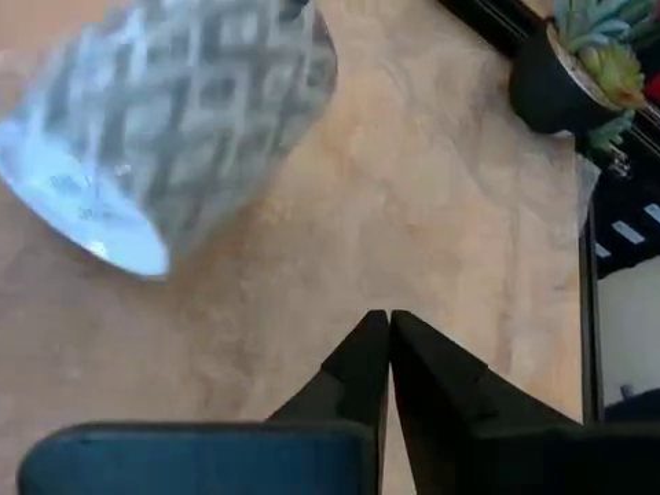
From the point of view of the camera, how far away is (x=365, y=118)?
0.285m

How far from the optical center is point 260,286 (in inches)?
8.07

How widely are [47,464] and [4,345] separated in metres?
0.147

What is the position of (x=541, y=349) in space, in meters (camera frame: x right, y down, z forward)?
(0.135, 0.065, 0.277)

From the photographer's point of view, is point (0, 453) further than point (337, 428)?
Yes

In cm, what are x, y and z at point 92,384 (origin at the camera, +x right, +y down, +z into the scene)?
(-8.4, 4.9, 16.0)

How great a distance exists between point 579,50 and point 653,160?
0.680 ft

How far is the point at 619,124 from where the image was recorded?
378 mm

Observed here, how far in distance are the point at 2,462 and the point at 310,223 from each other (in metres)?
0.152

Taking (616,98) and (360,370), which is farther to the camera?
(616,98)

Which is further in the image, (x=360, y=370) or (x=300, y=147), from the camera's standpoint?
(x=300, y=147)

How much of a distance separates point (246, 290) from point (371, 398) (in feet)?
0.474

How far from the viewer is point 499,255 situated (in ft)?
0.968

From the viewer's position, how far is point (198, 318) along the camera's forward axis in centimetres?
18.6

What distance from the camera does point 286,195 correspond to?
0.232 meters

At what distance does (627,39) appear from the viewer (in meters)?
0.341

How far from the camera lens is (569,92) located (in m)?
0.332

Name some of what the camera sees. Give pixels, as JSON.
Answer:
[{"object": "mug", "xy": [167, 124]}]
